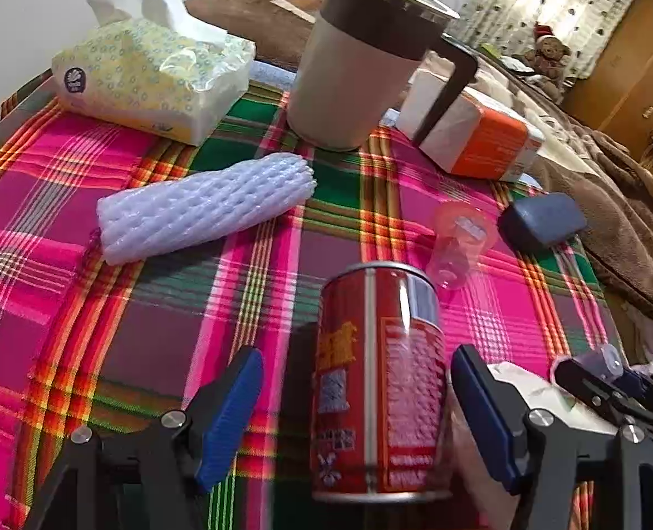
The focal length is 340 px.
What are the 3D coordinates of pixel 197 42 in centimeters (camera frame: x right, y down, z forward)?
(-8.8, -14.4, 17.9)

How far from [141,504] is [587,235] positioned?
2.362 ft

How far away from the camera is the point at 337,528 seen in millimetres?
104

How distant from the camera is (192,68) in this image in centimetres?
17.1

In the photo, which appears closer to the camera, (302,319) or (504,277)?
(302,319)

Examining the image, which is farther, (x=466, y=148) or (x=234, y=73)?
(x=466, y=148)

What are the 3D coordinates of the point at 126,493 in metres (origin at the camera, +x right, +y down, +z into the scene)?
(-0.074, 0.081, 0.087)

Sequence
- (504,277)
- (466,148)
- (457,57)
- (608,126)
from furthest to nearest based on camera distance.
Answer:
(608,126)
(466,148)
(504,277)
(457,57)

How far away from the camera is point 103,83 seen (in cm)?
16.2

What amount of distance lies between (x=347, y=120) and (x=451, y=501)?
242 mm

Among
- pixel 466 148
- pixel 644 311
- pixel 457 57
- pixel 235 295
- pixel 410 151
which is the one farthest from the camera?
pixel 644 311

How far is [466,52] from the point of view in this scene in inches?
7.39

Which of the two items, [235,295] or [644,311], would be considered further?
[644,311]

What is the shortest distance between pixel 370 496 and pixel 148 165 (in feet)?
0.649

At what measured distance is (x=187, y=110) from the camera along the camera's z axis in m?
0.175

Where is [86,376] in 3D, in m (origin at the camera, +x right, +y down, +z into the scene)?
(-0.096, 0.044, 0.106)

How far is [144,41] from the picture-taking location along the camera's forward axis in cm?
15.9

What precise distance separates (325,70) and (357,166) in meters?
0.075

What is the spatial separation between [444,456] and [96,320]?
142mm

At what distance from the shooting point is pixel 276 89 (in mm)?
274

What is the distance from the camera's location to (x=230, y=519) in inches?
3.77

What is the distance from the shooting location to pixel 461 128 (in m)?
0.246

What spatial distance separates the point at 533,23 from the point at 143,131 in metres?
2.701
